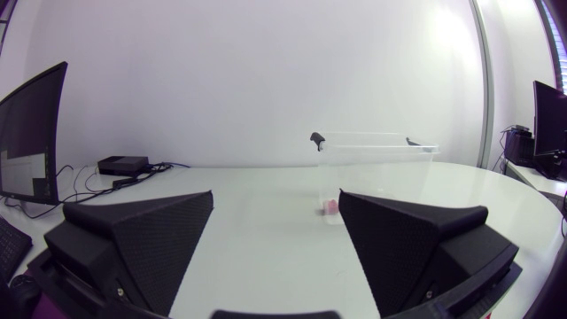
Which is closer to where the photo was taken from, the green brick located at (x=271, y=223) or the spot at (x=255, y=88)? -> I can't tell, because I don't see any green brick.
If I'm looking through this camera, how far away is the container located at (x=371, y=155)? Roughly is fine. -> That's 34 cm.
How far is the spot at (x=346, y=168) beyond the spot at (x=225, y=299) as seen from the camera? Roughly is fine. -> Roughly 15 cm farther from the camera.
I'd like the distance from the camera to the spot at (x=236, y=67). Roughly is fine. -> 73 cm, roughly.
